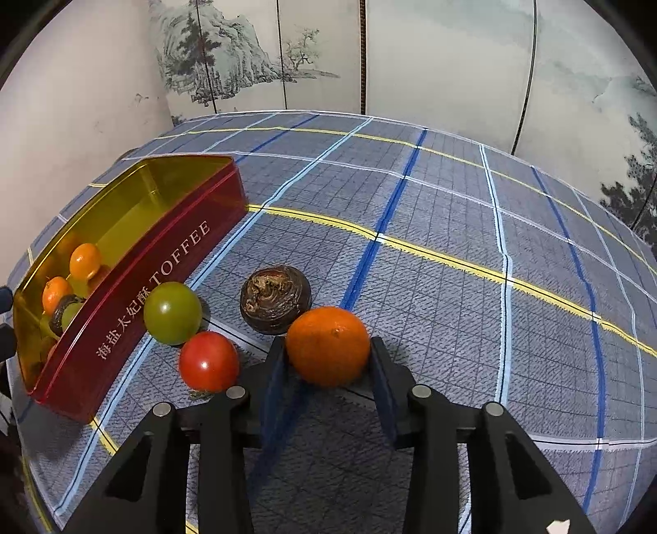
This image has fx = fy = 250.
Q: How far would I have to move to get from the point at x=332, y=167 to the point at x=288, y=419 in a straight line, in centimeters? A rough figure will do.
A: approximately 24 centimeters
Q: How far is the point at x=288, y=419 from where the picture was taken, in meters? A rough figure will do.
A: approximately 0.11 meters
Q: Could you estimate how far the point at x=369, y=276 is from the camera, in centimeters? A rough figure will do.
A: approximately 16 centimeters
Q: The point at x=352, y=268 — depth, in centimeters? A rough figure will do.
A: approximately 16 centimeters
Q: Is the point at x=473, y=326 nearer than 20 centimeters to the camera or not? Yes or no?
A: yes
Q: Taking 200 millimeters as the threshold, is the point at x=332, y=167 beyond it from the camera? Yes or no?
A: yes
